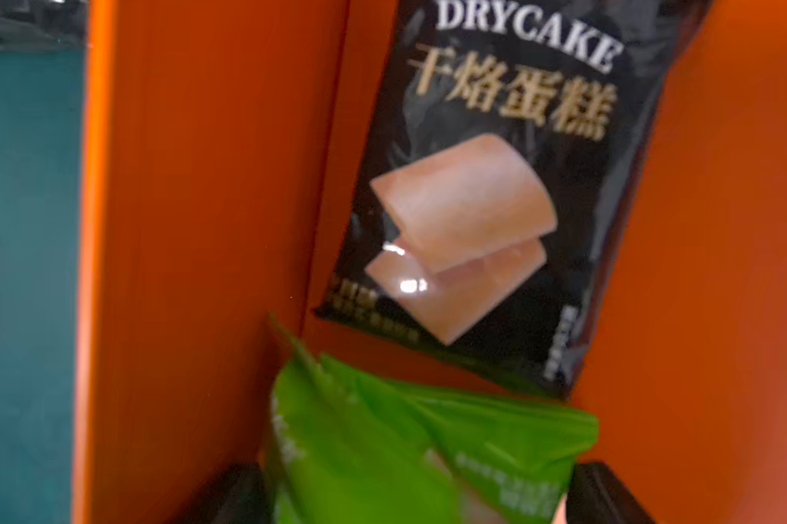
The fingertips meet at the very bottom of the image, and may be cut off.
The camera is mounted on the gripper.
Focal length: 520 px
**Question:** Please state the horizontal and vertical adjustment that aligns the gripper's axis with the black DRYCAKE packet seen at (510, 114).
A. right by 18 millimetres, up by 64 millimetres
B. right by 18 millimetres, down by 64 millimetres
**Answer:** A

**Question:** Distance from the jaw tips to the black DRYCAKE packet seen at (510, 114) along the approach axis?
**Answer:** 17 millimetres.

